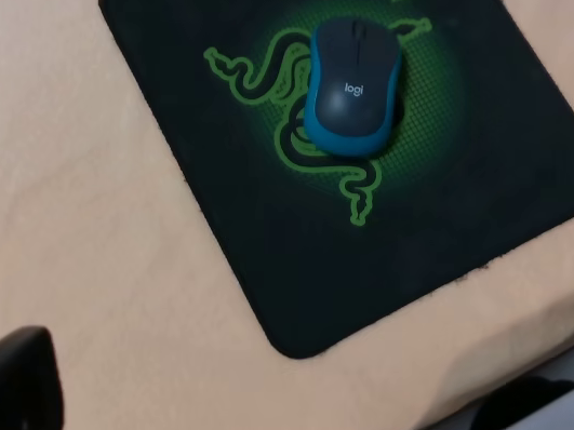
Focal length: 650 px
Set the gripper width for the mouse at (355, 51): how wide is it? Around 5.2 centimeters
What's the physical length of the mouse at (355, 51)? Around 8.8 centimeters
